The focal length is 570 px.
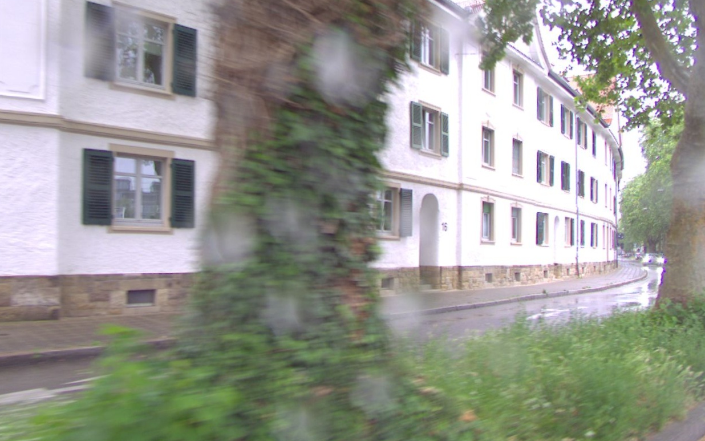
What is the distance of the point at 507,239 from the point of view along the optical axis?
994 inches

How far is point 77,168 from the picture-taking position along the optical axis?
1103 centimetres

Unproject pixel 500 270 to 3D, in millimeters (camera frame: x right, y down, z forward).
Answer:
(6004, 2011, 24230)

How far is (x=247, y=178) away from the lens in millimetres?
2925

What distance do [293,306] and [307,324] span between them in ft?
8.20

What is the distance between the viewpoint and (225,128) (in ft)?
10.3

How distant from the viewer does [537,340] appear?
889 cm

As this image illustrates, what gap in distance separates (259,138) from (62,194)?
9459 millimetres

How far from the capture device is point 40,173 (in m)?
10.3

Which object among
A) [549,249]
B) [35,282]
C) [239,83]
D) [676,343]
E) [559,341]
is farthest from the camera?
[549,249]

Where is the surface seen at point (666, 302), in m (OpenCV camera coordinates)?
(4.42, 1.13, 8.66)

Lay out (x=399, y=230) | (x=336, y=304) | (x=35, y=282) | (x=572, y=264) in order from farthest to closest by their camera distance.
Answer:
(x=572, y=264)
(x=399, y=230)
(x=336, y=304)
(x=35, y=282)

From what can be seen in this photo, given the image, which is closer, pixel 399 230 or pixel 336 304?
pixel 336 304

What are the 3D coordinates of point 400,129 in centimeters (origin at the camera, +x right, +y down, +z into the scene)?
(151, -285, 1899)

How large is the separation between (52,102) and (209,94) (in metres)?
9.19

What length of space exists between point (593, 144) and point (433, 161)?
74.2 ft

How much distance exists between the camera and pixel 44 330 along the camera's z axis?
30.2ft

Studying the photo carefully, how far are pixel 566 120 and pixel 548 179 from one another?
4257 millimetres

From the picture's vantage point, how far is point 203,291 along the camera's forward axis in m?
2.95

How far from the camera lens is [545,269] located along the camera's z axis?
29.3 metres

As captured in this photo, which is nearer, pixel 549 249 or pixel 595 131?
pixel 549 249

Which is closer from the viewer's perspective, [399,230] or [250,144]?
[250,144]

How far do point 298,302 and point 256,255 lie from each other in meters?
12.3
